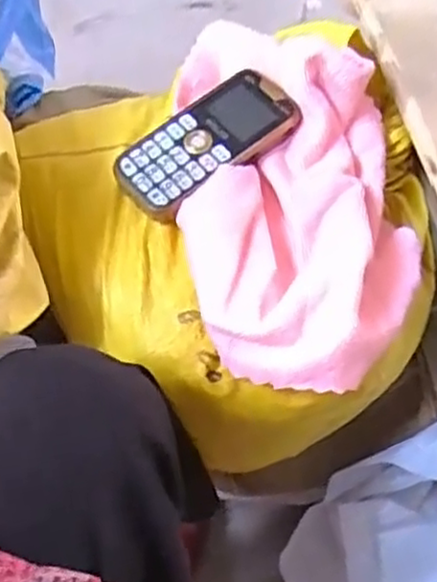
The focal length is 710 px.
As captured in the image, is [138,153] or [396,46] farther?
[396,46]

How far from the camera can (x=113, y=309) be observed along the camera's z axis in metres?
0.480

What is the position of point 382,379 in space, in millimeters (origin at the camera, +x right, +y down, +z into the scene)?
(111, 61, 482)

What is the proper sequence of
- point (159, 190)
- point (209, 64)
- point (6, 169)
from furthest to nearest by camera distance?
1. point (209, 64)
2. point (159, 190)
3. point (6, 169)

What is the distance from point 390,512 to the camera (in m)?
0.587

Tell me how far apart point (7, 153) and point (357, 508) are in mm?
401

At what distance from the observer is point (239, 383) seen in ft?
1.467

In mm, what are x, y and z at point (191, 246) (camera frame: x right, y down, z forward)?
(-18, -28, 463)

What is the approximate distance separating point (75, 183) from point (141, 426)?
22.6 centimetres

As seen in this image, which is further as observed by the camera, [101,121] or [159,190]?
[101,121]

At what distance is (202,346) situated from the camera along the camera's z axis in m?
0.450

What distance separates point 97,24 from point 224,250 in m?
1.131

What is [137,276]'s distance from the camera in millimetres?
466

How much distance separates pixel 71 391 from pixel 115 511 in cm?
8.3

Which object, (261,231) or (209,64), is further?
(209,64)

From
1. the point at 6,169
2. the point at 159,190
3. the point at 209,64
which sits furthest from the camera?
the point at 209,64

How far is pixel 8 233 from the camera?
435mm

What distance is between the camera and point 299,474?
616 mm

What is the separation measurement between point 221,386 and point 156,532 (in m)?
0.101

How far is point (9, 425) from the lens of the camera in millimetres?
363

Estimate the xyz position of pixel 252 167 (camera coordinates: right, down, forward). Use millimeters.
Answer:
(22, -81, 481)

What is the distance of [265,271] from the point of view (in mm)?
453
